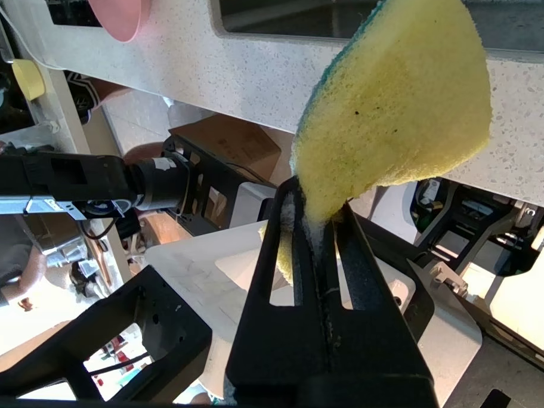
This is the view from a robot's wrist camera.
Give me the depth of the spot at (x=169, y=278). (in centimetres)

31.7 centimetres

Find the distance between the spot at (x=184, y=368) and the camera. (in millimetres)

269 millimetres

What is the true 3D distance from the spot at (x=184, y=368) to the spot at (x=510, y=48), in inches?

12.5 inches

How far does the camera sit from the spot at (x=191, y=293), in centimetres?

30.6 centimetres

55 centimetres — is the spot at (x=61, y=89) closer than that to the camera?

No

